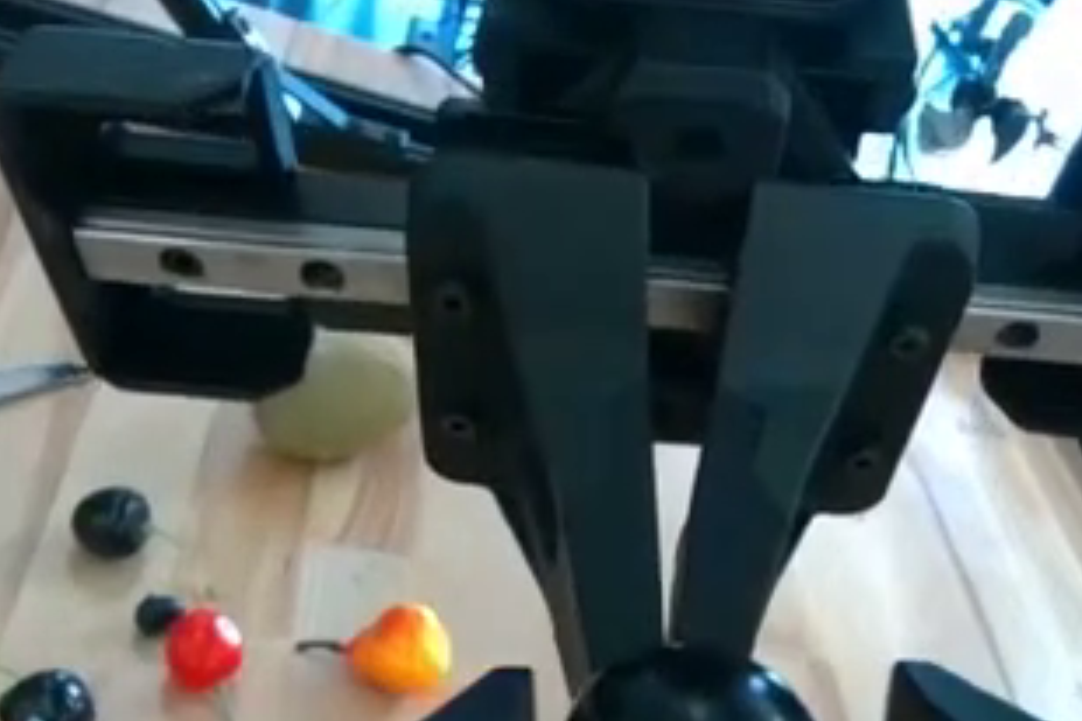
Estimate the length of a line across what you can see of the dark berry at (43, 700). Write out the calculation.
Physical size ≈ 2.3 cm
Edges: (10, 689), (92, 718)
Size in the image = √((92 − 10)² + (718 − 689)²) = 87 px
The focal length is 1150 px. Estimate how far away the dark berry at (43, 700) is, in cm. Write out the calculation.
Depth = focal length × physical size ÷ size in the image = 1150 × 2.3 ÷ 87 = 30.4 cm
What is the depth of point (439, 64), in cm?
74.6
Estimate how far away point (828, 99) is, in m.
0.16
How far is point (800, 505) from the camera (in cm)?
13.3
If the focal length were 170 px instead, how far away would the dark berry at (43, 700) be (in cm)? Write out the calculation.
Depth = focal length × physical size ÷ size in the image = 170 × 2.3 ÷ 87 = 4.5 cm
